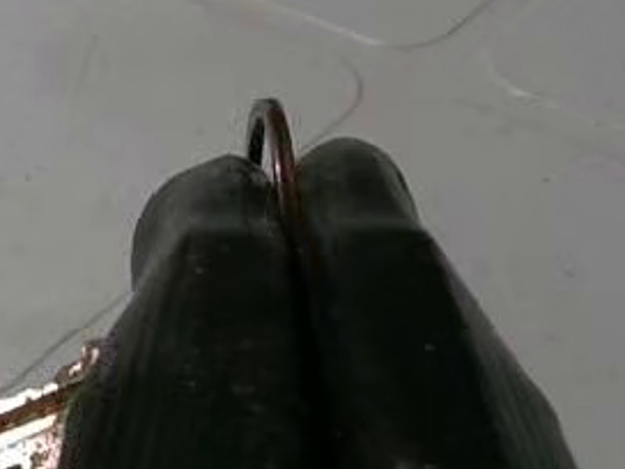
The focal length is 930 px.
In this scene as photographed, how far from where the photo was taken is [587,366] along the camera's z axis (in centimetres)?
10.5

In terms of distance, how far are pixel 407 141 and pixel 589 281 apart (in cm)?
3.0

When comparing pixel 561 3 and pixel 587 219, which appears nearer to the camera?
pixel 587 219

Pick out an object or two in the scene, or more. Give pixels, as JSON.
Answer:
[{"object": "key ring", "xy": [269, 141]}]

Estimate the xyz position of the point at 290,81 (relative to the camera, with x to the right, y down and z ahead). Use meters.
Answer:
(-0.003, -0.023, 0.137)

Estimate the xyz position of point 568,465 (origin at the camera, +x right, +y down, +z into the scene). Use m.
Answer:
(0.020, 0.018, 0.079)

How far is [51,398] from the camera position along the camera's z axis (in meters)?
0.099

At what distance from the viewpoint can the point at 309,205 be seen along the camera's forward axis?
97 mm

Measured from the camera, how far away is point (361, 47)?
14.2 cm

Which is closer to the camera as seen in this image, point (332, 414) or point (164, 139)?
point (332, 414)

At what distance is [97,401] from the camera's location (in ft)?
0.256

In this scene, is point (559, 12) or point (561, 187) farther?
point (559, 12)

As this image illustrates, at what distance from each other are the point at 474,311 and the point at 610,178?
0.053m

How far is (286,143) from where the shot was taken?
0.120 metres

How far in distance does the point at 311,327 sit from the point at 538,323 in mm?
43

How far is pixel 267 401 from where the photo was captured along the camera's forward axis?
64 mm

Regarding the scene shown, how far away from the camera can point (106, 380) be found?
0.257ft
